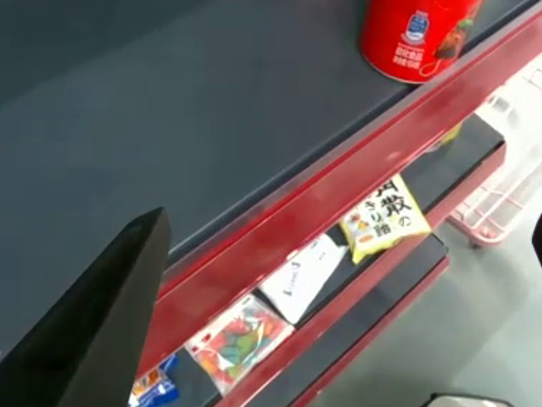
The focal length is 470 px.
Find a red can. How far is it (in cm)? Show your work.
Pixel: (421, 15)
Edge pixels: (363, 32), (467, 32)
Size in the image = 467 − 363 = 104 px
Real size ≈ 6.2 cm
Depth = focal length × real size / size in the image = 470 × 6.2 / 104 = 28.0 cm
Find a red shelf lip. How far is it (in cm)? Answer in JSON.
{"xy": [424, 284], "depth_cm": 112.2}
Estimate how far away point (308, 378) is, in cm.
99.0
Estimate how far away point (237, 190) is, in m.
0.250
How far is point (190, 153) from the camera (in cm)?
26.0
